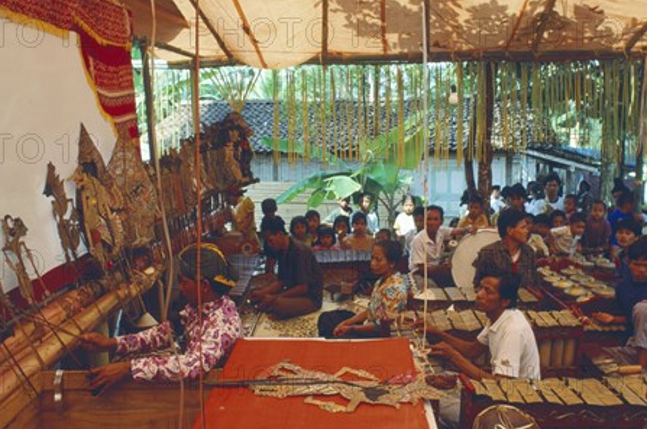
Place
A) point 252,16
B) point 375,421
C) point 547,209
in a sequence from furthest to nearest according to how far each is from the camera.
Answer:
point 547,209
point 252,16
point 375,421

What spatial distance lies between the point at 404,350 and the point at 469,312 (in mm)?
1863

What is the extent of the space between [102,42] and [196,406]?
3079 millimetres

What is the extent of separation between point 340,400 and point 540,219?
612cm

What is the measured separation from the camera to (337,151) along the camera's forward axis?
7.18m

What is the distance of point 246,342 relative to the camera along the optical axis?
3.19 m

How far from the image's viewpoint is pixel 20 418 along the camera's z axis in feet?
9.24

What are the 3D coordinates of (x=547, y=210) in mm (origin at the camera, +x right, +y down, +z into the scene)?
(3359, -56, 9206)

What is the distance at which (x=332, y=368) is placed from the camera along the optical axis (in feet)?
9.34

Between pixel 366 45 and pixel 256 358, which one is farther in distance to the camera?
pixel 366 45

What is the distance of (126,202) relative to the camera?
4.28m

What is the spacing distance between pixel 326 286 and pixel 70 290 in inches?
149

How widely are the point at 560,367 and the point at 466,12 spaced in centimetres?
336

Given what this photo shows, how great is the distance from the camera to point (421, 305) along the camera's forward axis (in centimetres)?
513

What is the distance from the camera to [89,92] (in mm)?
4560

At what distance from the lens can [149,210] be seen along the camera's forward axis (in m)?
4.56

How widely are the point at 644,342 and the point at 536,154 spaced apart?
34.0 ft

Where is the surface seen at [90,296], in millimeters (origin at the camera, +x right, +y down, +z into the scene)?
(-1445, 505, 3879)

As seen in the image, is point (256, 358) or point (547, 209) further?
point (547, 209)

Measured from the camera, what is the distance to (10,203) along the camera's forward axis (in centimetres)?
347

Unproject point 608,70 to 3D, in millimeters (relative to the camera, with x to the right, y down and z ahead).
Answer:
(3036, -1533, 6471)

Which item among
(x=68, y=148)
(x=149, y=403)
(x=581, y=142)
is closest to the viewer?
(x=149, y=403)

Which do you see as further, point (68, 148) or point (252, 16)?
point (252, 16)
